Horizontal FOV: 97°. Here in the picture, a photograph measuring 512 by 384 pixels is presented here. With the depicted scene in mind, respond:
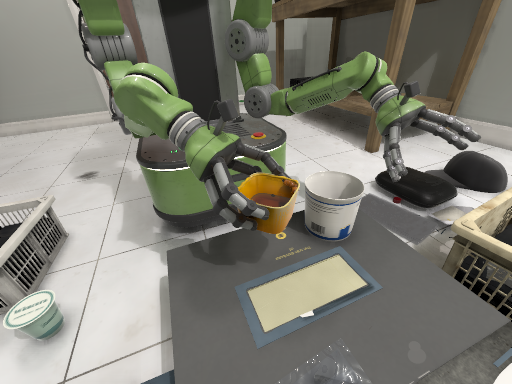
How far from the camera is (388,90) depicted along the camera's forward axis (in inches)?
19.44

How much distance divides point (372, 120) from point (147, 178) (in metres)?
1.038

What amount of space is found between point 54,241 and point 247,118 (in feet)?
2.491

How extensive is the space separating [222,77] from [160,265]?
630mm

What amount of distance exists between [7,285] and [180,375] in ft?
1.627

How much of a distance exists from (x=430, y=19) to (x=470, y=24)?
0.224 metres

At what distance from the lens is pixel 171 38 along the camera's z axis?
0.669 m

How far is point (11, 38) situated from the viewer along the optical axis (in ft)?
5.242

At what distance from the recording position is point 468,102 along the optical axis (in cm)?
120.9

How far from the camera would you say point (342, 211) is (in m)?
0.406

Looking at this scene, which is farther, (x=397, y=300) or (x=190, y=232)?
(x=190, y=232)

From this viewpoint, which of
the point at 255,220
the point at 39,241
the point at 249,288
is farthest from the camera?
the point at 39,241

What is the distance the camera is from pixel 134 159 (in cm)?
126.0

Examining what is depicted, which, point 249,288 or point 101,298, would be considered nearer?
point 249,288

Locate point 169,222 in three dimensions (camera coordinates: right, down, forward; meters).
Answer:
(-0.265, 0.093, 0.687)

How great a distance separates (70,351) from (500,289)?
2.597 ft

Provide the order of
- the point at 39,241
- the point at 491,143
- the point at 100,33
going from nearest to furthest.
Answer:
the point at 100,33 < the point at 39,241 < the point at 491,143

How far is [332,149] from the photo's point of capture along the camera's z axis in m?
1.225

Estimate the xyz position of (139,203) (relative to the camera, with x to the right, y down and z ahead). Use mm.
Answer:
(-453, 45, 873)

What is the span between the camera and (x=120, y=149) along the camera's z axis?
55.65 inches

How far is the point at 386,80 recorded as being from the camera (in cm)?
50.3

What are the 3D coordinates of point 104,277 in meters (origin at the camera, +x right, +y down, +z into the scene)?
(-0.393, 0.222, 0.583)

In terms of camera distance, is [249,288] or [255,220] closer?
[255,220]
